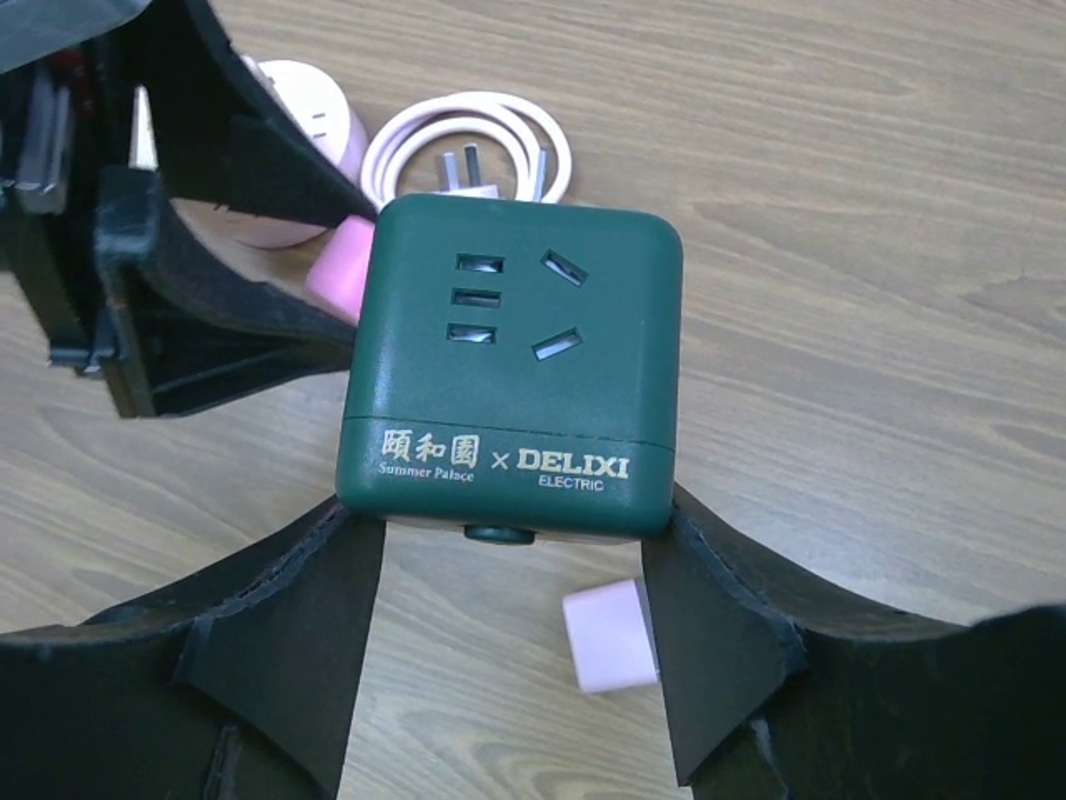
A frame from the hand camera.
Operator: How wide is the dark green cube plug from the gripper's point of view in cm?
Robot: 5.6 centimetres.
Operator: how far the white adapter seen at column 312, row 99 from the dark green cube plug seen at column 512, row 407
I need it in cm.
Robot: 31.4 centimetres.
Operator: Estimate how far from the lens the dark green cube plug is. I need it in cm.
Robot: 10.9 centimetres.
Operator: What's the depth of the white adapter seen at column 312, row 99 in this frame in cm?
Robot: 35.1 centimetres.
